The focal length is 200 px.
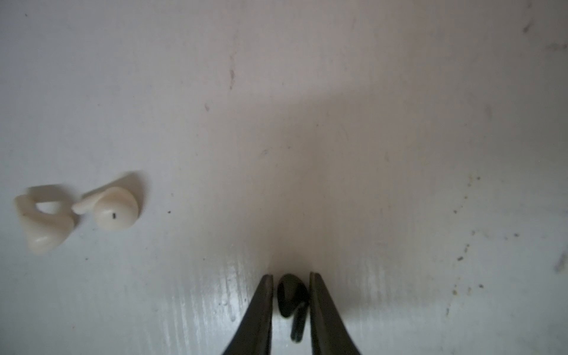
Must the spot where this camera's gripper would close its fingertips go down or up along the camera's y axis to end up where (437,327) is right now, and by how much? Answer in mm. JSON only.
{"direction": "down", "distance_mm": 21}

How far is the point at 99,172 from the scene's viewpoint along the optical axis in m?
0.093

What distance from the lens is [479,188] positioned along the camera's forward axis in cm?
9.1

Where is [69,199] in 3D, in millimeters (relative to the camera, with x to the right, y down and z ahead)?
(-104, 12, 94)

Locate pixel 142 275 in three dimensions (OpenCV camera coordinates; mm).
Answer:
(-73, 47, 97)

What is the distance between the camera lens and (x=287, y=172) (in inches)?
3.68

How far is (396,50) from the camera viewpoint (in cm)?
8.8

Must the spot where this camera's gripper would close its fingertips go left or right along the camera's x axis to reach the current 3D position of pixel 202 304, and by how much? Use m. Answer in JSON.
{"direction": "left", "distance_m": 0.043}

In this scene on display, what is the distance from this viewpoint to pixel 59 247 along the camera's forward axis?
0.096 m

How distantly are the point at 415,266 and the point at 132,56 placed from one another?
160mm

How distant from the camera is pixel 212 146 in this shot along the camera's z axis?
0.092 meters

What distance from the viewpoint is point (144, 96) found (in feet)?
0.296

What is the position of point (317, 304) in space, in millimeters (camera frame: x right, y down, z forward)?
(10, 46, 73)

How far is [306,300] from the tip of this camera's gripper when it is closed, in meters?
0.012

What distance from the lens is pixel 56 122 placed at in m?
0.092

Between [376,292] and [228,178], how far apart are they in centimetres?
8.9

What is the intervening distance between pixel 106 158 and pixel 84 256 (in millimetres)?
46

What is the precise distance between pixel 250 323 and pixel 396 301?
0.243 ft

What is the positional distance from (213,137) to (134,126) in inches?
1.45

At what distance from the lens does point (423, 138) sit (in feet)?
0.297

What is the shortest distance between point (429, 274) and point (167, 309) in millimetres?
129

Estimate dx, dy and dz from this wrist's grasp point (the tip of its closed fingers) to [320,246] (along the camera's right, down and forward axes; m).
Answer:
(0.015, -0.017, 0.003)
